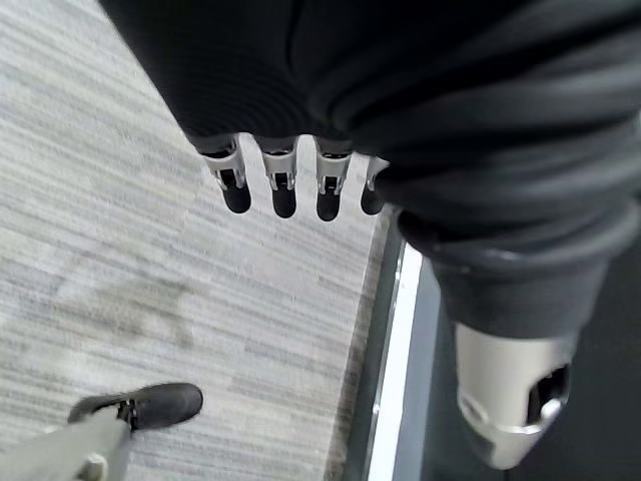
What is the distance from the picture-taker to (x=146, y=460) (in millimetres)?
510

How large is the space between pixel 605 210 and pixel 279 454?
68.3 centimetres

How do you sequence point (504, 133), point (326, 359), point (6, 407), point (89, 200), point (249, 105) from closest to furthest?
1. point (504, 133)
2. point (249, 105)
3. point (6, 407)
4. point (89, 200)
5. point (326, 359)

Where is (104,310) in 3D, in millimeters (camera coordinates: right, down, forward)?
(-371, 85, 525)

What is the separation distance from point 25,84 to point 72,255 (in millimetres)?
316

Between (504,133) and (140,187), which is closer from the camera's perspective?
(504,133)

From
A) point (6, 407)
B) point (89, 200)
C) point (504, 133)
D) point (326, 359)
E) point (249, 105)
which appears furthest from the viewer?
point (326, 359)

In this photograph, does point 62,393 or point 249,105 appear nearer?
point 249,105

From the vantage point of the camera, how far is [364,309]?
2.464 feet

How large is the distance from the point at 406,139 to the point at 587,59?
0.03 metres

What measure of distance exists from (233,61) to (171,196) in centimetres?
62.4

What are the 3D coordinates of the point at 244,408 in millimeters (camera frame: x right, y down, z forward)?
(-155, 279, 589)

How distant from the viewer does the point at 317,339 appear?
68.2 centimetres

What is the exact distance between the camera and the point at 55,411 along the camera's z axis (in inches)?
18.59

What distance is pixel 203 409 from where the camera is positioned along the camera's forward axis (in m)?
0.56

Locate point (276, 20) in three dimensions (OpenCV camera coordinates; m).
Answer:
(-0.008, -0.038, 0.051)

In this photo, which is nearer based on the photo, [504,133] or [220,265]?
[504,133]

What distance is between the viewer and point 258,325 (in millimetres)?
631

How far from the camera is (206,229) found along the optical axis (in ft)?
2.05

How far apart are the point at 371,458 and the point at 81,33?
0.94 meters

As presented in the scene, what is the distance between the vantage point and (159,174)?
1.998 ft

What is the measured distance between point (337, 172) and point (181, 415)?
0.54 m

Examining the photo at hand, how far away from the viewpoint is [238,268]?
63.7 cm
